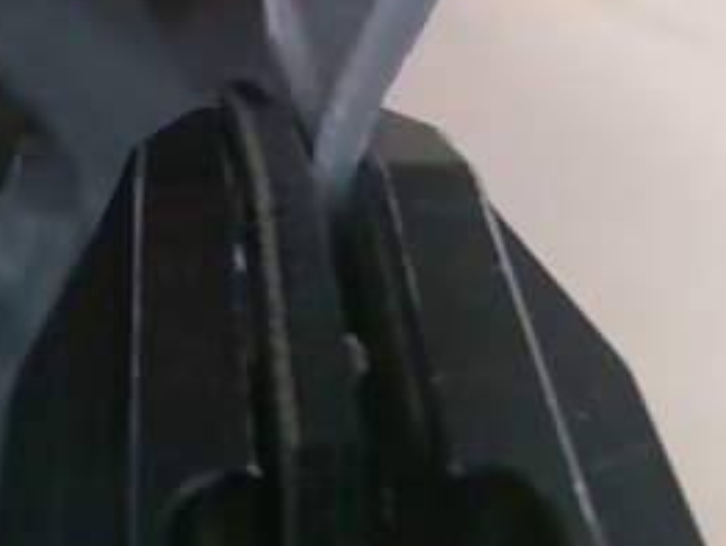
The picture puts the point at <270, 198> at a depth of 7.2 centimetres.
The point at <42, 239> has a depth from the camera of 10.0 centimetres.
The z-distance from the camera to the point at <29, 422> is 6.1 centimetres.
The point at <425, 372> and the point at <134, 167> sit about 2.8 centimetres from each other.
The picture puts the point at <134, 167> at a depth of 7.9 centimetres.
